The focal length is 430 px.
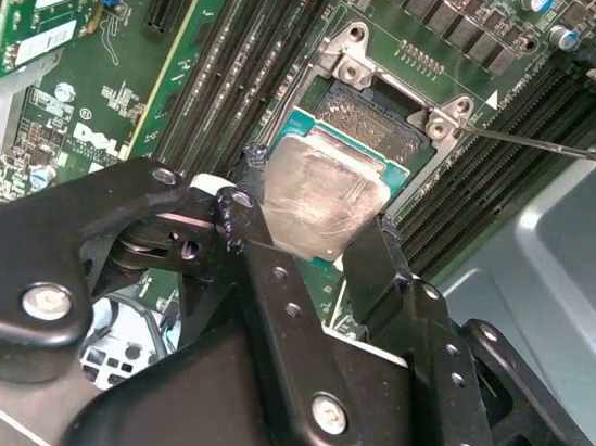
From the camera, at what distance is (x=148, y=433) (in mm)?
53

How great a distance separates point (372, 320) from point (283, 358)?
0.202ft

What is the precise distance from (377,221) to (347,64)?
0.07 m

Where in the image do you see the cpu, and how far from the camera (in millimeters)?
[319, 189], 143 millimeters

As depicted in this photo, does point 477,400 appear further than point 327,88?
No

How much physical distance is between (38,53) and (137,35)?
0.171 feet

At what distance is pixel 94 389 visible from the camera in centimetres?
6.1

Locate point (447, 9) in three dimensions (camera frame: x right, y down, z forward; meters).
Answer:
(0.055, -0.078, 0.160)

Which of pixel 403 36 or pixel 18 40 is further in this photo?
pixel 403 36

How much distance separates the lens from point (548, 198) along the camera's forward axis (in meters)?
0.21

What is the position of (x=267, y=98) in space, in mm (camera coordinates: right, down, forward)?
(-13, -52, 181)

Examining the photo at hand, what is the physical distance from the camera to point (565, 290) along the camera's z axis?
18.1cm

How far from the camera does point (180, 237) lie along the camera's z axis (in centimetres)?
10.5

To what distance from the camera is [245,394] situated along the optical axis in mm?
65

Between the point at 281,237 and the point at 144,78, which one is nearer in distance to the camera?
the point at 281,237

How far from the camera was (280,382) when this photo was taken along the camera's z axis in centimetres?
6.3

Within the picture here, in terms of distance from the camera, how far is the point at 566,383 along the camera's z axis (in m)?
0.16

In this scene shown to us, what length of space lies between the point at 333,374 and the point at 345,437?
0.01m
